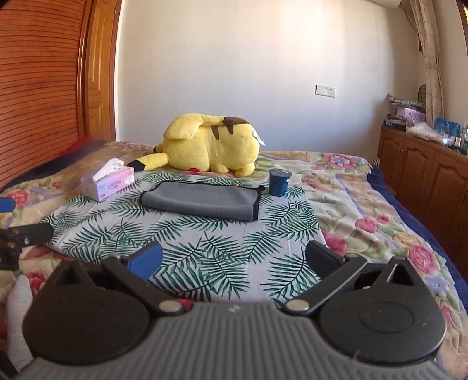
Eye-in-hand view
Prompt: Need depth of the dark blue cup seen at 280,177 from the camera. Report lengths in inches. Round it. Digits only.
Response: 23

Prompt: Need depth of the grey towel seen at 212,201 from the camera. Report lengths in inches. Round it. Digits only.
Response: 21

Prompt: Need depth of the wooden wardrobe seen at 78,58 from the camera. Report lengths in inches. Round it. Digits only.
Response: 27

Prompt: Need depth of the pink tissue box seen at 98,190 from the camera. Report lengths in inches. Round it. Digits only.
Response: 19

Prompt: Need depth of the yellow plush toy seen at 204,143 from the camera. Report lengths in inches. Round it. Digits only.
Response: 31

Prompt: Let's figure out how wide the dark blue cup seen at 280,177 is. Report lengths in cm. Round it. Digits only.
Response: 5

